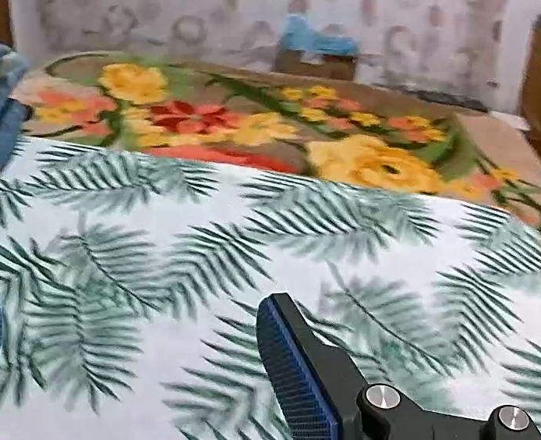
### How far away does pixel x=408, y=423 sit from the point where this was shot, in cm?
8.6 centimeters

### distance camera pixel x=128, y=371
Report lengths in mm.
318 millimeters

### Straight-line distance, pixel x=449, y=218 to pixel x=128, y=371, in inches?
14.2 inches

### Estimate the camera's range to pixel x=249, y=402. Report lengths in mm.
314 millimeters

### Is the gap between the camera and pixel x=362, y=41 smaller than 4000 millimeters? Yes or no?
yes

